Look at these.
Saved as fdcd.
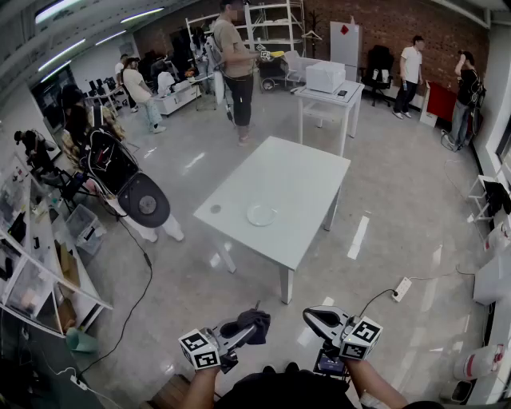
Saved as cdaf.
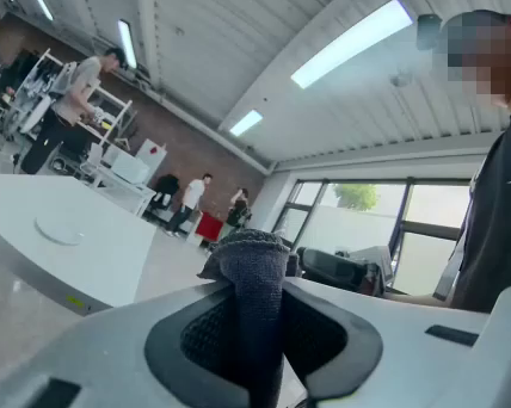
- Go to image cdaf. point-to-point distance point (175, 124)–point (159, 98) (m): 0.79
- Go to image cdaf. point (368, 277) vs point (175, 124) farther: point (175, 124)
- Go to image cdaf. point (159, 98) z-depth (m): 3.75
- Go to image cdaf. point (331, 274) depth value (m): 0.23
